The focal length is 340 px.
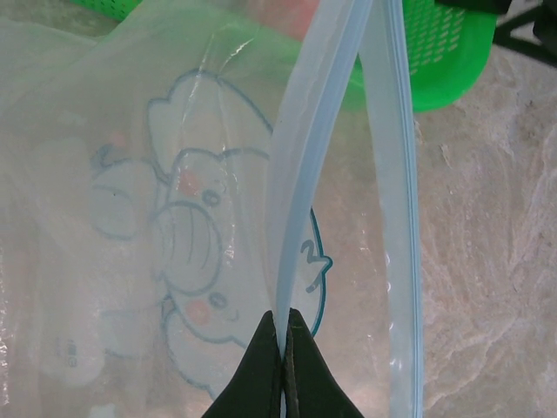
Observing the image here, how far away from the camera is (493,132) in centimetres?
34.9

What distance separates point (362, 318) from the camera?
296 millimetres

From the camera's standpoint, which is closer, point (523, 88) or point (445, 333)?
point (445, 333)

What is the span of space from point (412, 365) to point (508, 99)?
0.290 m

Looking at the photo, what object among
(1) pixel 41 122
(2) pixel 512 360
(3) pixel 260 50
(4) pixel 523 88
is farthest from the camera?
(4) pixel 523 88

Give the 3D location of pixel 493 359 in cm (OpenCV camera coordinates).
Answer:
(20.7, 14.2, 32.2)

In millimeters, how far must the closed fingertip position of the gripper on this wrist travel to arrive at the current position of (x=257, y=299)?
178

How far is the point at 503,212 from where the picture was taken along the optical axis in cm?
34.2

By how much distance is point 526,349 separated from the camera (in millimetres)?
332

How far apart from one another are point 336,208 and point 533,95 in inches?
10.51

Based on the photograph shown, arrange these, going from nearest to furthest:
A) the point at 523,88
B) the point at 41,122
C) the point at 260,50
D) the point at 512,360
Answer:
the point at 41,122, the point at 260,50, the point at 512,360, the point at 523,88

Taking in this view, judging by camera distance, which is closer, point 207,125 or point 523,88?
point 207,125

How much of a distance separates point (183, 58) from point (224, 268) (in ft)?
0.584

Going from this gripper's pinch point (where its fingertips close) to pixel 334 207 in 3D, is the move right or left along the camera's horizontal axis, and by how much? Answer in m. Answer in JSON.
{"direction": "right", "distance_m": 0.049}

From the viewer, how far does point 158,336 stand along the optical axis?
9.92 inches

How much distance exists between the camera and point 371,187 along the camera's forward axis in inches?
12.25

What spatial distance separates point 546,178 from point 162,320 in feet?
1.329

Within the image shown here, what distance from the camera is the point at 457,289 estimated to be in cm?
32.1

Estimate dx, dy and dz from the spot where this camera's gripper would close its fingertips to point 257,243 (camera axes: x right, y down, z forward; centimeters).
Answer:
(-1.7, -0.7, 17.6)

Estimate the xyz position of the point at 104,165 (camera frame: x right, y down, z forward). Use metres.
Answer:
(-0.132, -0.034, 0.260)

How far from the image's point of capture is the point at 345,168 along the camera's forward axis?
307 mm

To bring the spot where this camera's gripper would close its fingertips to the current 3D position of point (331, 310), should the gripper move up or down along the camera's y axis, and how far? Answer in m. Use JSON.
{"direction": "down", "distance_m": 0.052}

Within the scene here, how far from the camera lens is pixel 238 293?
0.875 ft

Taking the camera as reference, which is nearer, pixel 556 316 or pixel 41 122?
pixel 41 122

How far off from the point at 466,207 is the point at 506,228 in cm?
5.1

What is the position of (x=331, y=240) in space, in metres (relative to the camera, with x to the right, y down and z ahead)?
(0.047, 0.026, 0.297)

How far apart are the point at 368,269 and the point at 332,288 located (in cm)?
3.8
